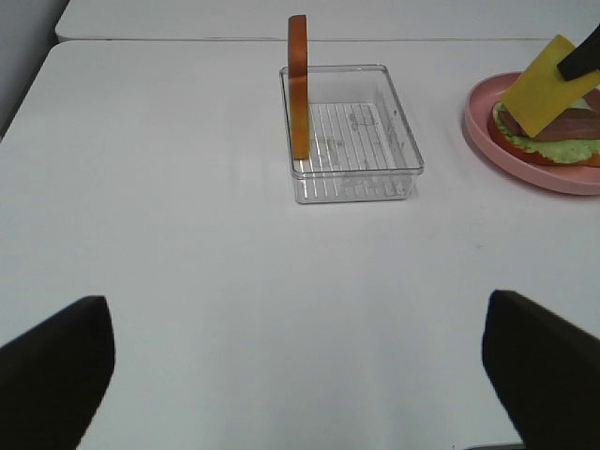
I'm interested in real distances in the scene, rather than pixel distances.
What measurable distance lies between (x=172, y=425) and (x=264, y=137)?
324mm

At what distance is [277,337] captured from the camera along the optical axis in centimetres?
37.7

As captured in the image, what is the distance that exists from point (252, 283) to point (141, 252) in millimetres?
109

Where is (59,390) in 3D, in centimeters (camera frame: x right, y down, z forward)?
(-4.9, 3.8, 9.6)

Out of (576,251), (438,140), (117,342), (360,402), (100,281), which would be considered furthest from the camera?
(438,140)

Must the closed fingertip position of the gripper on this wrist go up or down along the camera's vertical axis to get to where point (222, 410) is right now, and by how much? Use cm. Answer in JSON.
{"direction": "down", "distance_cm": 11.7}

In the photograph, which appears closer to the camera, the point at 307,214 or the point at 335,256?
the point at 335,256

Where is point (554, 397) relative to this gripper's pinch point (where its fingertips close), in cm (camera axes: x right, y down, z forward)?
(5.1, 0.7, -2.8)

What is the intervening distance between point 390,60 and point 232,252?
39.9 centimetres

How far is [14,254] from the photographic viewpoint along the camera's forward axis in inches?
16.55

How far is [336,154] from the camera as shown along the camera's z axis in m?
0.533

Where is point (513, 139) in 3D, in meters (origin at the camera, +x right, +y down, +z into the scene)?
(0.241, -0.073, 0.522)

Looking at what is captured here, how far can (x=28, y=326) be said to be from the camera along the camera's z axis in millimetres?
375

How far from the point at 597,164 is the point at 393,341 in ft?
1.095

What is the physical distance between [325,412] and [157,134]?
1.176 ft

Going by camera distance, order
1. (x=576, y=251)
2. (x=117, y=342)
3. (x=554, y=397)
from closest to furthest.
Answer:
(x=554, y=397), (x=117, y=342), (x=576, y=251)

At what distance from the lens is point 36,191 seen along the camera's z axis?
0.472 metres

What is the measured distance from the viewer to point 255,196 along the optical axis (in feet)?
1.583

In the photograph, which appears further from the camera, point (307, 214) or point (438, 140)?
point (438, 140)

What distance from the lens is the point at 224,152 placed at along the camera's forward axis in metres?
0.526

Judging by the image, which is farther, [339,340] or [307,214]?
[307,214]

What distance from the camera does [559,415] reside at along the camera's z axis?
92 mm

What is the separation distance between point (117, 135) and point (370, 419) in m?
0.403

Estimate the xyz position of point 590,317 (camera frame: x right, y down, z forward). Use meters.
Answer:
(0.253, 0.098, 0.404)

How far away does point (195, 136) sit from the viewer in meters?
0.541

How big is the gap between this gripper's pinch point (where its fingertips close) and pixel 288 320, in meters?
0.276

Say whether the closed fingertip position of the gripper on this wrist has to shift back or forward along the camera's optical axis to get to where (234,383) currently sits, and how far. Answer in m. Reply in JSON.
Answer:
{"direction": "forward", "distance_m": 0.230}
